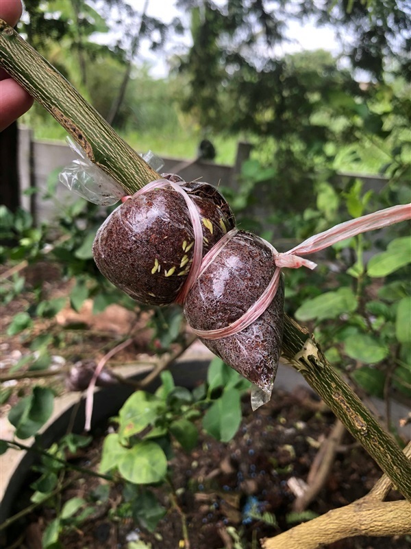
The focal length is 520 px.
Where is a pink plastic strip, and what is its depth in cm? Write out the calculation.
Position in the image: (194, 228)
Endpoints: (166, 179), (186, 296)
Apparent span = √((186 - 166)² + (296 - 179)²) = 119 px
Actual span ≈ 6.6 cm
Depth = focal length · actual span / apparent span = 520 · 6.6 / 119 = 28.8 cm
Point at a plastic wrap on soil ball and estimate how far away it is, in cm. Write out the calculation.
Position in the image: (233, 302)
Endpoints: (229, 241), (268, 396)
Apparent span = √((268 - 229)² + (396 - 241)²) = 160 px
Actual span ≈ 8.6 cm
Depth = focal length · actual span / apparent span = 520 · 8.6 / 160 = 27.9 cm
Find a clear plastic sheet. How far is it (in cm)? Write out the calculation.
Position in the image: (96, 178)
Endpoints: (59, 179), (162, 165)
Apparent span = √((162 - 59)² + (179 - 165)²) = 104 px
Actual span ≈ 6.2 cm
Depth = focal length · actual span / apparent span = 520 · 6.2 / 104 = 31.0 cm
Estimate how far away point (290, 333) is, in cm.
29.5
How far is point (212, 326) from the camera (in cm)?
28.3
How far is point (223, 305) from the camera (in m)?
0.279
